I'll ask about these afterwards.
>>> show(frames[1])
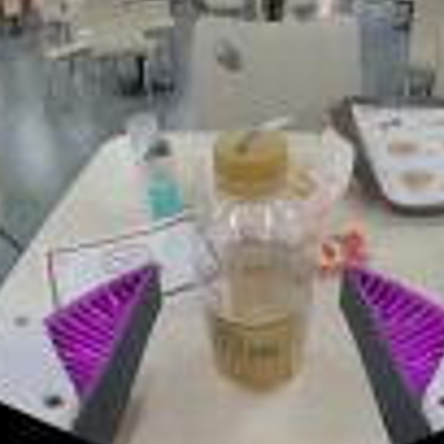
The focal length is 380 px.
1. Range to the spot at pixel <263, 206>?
15.9 cm.
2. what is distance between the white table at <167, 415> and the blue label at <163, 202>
21.9 cm.
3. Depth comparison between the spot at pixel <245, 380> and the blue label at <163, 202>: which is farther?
The blue label at <163, 202>.
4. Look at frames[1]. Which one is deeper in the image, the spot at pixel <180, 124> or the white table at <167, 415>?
The spot at pixel <180, 124>.
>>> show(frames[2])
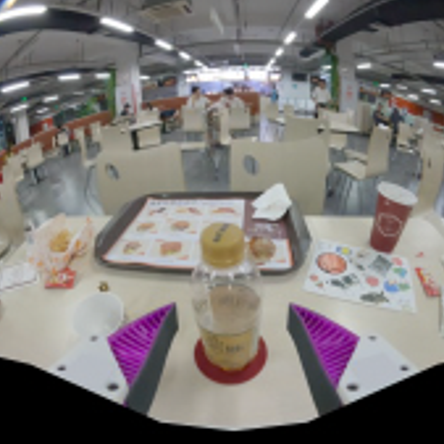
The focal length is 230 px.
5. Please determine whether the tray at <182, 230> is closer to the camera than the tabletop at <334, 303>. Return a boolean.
False
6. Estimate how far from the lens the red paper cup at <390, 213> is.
33.2 cm.
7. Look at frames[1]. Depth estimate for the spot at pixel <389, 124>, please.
51.3 cm.
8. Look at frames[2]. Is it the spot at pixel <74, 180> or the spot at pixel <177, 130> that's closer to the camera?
The spot at pixel <74, 180>.
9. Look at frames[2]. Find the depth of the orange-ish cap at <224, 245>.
14.1 cm.
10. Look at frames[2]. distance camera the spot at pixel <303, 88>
648.4 cm.
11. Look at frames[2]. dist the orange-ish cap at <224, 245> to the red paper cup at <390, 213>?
35.6 cm.
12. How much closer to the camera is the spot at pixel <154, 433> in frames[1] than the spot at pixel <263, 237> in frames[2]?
21.7 cm.
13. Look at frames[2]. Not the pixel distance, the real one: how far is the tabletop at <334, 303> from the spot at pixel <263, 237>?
19.0 cm.
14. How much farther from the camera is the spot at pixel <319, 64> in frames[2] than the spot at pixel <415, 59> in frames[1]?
439.9 cm.
